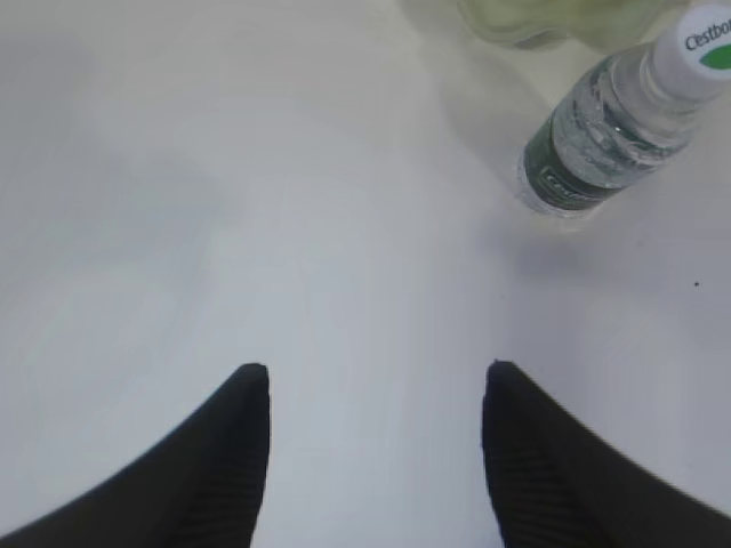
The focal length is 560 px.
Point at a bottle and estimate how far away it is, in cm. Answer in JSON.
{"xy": [628, 117], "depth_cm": 25.1}
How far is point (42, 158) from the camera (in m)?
0.391
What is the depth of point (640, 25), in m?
0.402
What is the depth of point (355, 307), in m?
0.377
